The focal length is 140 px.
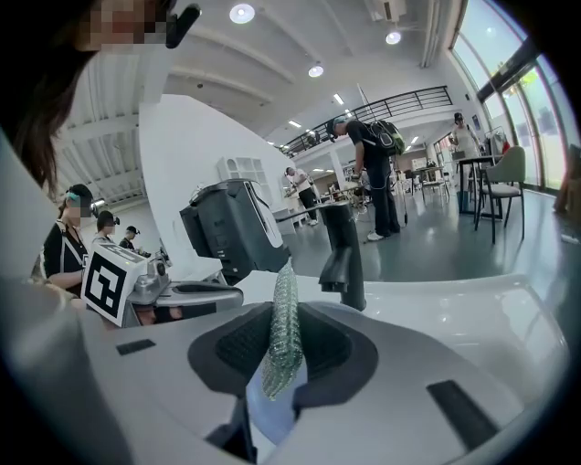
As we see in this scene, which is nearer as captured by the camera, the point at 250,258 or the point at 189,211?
the point at 250,258

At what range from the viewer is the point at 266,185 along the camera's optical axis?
2.876 meters

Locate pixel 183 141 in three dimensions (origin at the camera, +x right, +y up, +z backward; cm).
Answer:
(-173.5, 150.8, -164.8)

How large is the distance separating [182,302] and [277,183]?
3.546m

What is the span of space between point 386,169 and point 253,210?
4.596ft

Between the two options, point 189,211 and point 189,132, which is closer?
point 189,211

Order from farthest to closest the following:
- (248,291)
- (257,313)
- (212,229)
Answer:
1. (212,229)
2. (248,291)
3. (257,313)

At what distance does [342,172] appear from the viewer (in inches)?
196.00

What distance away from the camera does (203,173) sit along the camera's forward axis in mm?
1968

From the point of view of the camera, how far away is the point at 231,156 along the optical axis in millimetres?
2236

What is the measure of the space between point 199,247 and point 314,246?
1.512 meters

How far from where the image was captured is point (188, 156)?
5.716 feet

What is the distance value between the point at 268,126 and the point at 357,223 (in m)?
6.094

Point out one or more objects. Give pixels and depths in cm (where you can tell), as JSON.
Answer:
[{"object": "scrubber", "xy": [283, 329], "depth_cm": 8.0}, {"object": "plate", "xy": [269, 413]}]

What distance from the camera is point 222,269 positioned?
1230 mm

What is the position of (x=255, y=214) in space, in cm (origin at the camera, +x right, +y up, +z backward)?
(-33.2, 17.3, -126.6)

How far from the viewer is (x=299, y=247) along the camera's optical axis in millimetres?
2126

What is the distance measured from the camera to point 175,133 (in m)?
1.530
